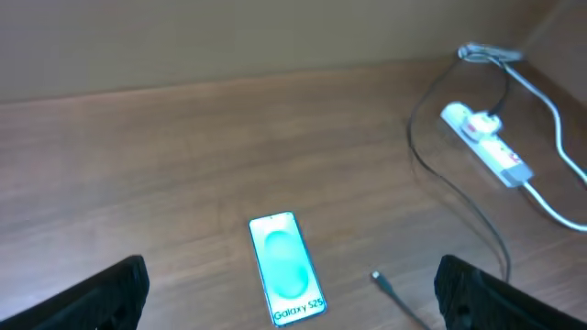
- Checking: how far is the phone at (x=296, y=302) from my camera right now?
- ~37.8 centimetres
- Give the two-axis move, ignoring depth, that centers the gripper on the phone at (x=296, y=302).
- 0.3 centimetres to the right / 25.1 centimetres down
